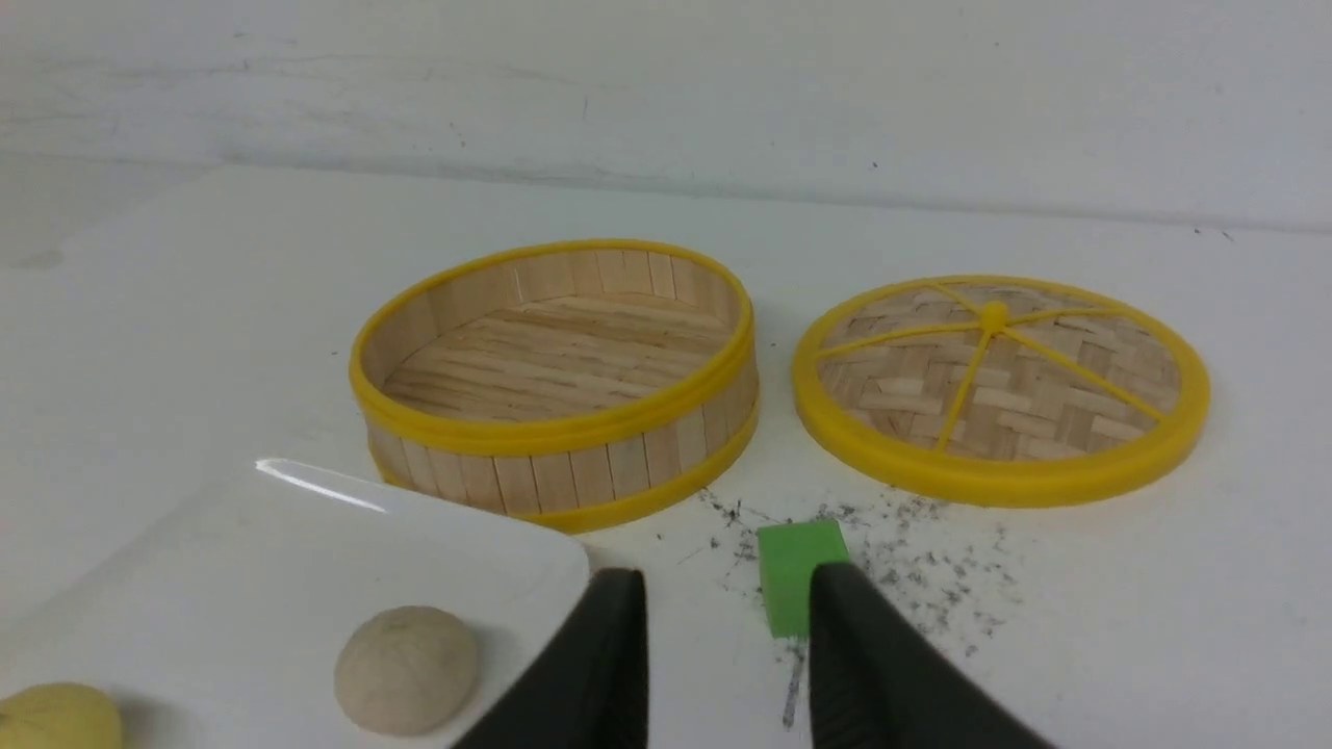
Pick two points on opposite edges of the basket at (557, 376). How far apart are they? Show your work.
Actual size ~ 19.9 cm
Edges: (364, 414), (754, 362)
Apparent size = sqrt((754 - 364)**2 + (414 - 362)**2) = 393 px
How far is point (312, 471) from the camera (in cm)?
49.1
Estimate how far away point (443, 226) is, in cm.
83.7
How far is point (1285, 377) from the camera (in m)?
0.52
